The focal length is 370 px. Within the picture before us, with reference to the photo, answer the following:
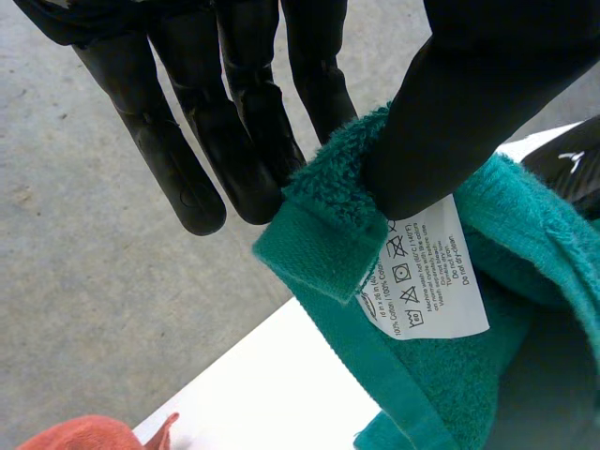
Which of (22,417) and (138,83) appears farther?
(22,417)

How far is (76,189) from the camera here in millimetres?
589

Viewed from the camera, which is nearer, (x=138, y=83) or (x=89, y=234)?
(x=138, y=83)

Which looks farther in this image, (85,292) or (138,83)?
(85,292)

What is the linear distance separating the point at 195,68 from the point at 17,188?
58.6 centimetres

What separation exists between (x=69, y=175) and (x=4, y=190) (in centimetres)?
8.8

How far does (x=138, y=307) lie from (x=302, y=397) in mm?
338

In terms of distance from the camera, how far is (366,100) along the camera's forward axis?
860 millimetres

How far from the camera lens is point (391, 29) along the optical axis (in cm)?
87.7

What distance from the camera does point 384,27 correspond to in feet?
2.849

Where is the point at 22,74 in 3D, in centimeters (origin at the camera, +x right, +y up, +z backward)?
(-42.7, 23.7, -56.1)

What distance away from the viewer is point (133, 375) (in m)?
0.618

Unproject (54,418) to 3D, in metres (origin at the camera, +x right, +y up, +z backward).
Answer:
(-0.382, -0.296, -0.566)

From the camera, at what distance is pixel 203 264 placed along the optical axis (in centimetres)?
67.8

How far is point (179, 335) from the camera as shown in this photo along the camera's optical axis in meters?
0.654

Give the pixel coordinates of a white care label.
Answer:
[433,281]

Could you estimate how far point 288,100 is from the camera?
2.525ft

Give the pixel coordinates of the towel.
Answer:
(319, 239)

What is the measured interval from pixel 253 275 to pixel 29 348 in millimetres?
372
